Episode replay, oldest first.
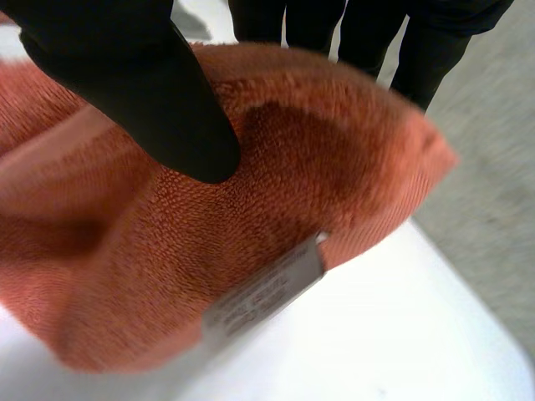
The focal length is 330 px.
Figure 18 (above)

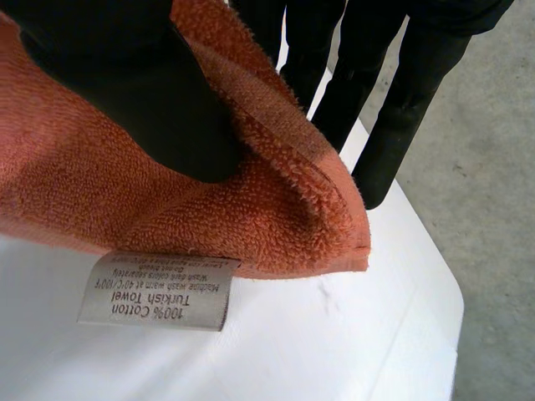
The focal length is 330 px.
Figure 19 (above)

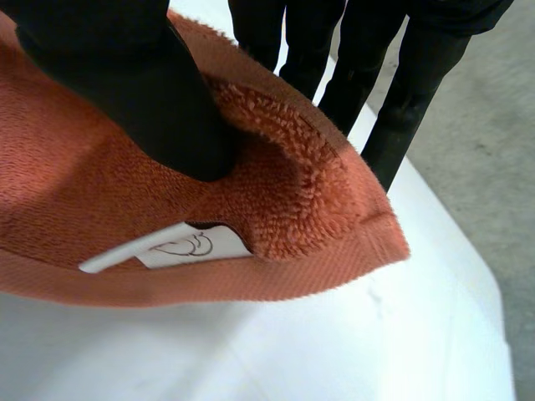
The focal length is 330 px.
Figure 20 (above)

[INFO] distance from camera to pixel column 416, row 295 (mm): 370
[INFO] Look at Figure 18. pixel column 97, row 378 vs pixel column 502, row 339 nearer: pixel column 97, row 378
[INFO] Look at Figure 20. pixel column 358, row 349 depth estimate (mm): 263
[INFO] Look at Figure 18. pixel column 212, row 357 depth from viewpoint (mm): 236
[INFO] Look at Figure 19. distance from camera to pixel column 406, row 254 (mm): 543
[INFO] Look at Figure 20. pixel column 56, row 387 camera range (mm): 134
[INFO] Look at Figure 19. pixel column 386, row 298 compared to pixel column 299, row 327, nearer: pixel column 299, row 327
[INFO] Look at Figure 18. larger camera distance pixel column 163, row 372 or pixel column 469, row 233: pixel column 469, row 233
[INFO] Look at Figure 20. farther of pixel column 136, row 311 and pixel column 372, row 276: pixel column 372, row 276
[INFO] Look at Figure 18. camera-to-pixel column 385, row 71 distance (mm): 605
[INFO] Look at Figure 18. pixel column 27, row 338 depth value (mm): 179
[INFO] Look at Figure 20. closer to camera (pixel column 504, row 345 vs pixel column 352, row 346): pixel column 352, row 346
